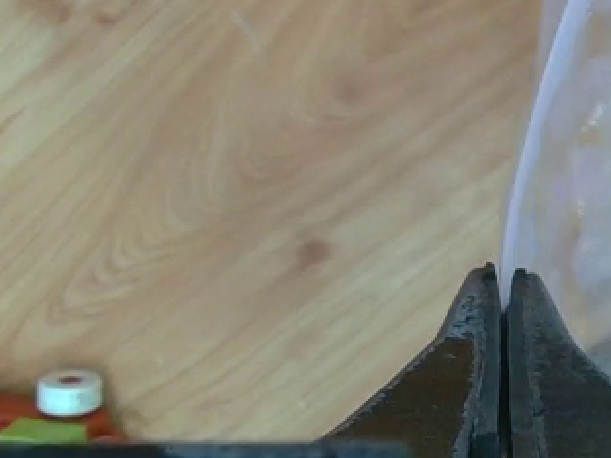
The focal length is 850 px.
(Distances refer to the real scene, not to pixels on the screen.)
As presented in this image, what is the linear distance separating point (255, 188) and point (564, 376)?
0.321m

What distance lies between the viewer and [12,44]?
42.7 centimetres

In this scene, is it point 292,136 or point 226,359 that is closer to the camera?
point 292,136

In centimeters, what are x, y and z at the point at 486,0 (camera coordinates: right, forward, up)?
(7.9, 36.2, 10.1)

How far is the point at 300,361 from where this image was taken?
1.379 feet

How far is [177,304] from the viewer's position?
431 mm

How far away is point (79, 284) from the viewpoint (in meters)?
0.443

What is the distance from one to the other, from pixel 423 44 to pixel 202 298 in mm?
160

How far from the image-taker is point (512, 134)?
37.1 centimetres

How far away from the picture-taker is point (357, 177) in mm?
395

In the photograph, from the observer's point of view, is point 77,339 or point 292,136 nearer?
point 292,136

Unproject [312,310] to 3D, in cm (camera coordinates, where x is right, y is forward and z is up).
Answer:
(0.5, 41.3, -3.8)

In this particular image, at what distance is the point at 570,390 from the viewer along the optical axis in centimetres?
9.1

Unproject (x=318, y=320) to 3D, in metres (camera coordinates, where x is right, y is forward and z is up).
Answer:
(0.008, 0.413, -0.043)

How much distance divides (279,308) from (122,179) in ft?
0.310

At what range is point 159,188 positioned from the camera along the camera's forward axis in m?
0.422

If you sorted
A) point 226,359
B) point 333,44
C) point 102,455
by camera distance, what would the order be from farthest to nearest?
point 226,359, point 333,44, point 102,455

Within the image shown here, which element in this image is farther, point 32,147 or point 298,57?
point 32,147

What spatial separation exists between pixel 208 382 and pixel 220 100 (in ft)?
0.447

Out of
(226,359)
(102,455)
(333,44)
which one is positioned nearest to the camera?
(102,455)

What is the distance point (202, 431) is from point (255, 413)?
0.094 feet

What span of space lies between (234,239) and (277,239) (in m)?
0.021

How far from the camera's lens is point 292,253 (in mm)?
410
